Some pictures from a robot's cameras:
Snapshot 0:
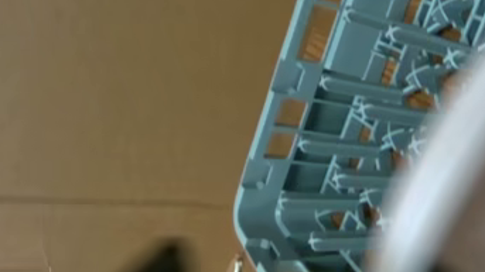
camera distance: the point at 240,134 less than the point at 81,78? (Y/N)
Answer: N
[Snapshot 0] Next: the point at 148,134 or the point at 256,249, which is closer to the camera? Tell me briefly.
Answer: Closer: the point at 256,249
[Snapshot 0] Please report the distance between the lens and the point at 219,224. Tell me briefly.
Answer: About 23.1 in.
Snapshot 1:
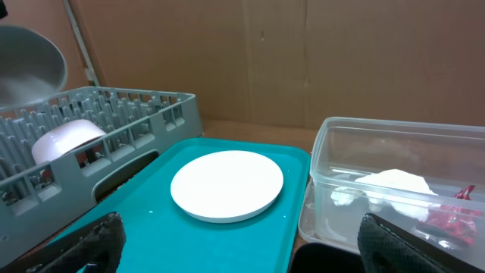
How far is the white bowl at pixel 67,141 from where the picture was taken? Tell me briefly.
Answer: 15.4 in, roughly.
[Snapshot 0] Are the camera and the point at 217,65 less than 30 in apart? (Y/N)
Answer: Y
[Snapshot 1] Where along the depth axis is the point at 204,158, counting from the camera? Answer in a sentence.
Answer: The point at 204,158 sits about 19.0 in away.
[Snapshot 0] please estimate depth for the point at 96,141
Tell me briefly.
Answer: Roughly 19.6 in from the viewpoint.
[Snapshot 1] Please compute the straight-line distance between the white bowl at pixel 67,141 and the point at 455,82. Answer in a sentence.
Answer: The distance is about 27.6 in.
